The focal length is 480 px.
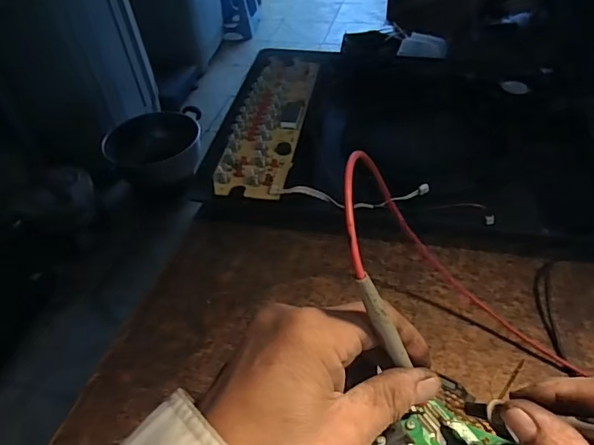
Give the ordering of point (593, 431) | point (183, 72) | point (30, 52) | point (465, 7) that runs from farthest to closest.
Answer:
point (183, 72) > point (465, 7) > point (30, 52) > point (593, 431)

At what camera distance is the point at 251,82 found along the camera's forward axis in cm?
56.2

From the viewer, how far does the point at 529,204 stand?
429 millimetres

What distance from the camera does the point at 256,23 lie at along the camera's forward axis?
2690 millimetres

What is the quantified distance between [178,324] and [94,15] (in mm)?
1507

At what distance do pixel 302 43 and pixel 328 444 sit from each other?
260.7 cm

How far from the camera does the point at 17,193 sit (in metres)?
1.37

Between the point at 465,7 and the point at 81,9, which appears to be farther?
the point at 465,7

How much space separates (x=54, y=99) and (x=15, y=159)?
0.23 m

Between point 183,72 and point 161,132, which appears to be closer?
point 161,132

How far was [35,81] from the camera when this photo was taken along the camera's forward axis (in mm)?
1418

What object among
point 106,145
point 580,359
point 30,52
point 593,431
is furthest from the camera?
point 106,145

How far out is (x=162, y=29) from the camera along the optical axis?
6.338 feet

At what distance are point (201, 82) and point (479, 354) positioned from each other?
2.17 meters

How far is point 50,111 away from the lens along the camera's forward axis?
146.3 centimetres

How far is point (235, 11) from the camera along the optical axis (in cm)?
258.7

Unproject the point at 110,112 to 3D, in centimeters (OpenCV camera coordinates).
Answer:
(-63.0, -36.9, 164.8)

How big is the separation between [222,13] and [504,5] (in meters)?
1.40

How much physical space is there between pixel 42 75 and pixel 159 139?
391 millimetres

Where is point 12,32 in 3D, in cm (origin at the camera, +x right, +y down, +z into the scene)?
(-77.5, -51.7, 134.3)

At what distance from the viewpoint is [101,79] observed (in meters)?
1.60

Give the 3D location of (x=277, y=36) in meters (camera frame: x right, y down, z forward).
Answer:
(-0.102, -1.000, 2.624)

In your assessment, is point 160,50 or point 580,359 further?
point 160,50
